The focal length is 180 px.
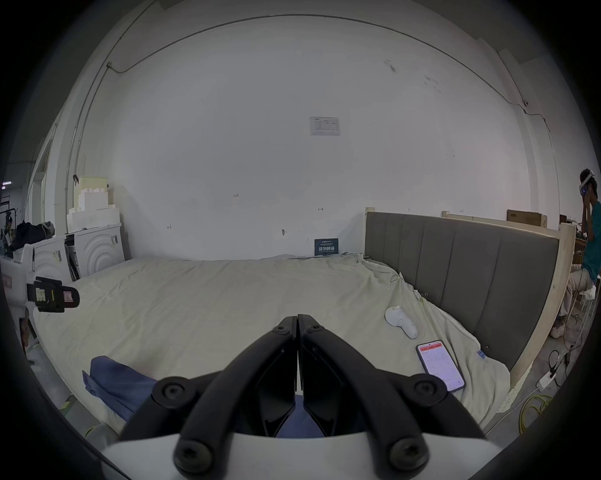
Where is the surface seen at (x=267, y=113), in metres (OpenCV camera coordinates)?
(-0.252, -0.958, 1.104)

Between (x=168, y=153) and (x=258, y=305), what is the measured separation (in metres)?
1.471

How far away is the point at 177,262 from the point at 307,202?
3.452 ft

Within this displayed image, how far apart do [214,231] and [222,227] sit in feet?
0.217

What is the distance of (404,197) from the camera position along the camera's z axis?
123.3cm

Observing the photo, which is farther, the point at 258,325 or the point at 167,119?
the point at 167,119

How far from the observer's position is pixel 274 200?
122.3cm

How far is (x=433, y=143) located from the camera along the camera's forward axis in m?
1.145

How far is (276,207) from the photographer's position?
4.039 ft

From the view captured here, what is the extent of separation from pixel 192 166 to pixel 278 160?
2.276 feet

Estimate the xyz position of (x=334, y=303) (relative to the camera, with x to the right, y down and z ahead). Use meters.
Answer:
(0.116, 0.217, 0.577)

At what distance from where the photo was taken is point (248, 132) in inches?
44.42

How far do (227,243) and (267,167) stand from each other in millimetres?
628

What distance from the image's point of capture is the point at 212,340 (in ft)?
1.323

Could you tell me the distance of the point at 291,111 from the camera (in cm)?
110.6

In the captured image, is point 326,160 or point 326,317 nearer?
point 326,317

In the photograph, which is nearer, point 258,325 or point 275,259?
point 258,325

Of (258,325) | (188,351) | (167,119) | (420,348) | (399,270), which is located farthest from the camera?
(167,119)

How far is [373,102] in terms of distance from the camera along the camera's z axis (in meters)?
1.087

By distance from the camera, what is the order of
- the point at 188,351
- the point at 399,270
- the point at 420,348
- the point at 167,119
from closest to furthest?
the point at 420,348
the point at 188,351
the point at 399,270
the point at 167,119

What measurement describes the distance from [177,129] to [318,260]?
158.3 centimetres

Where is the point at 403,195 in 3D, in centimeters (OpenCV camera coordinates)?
(80.6, -35.8, 123.0)

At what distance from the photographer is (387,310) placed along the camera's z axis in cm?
47.0
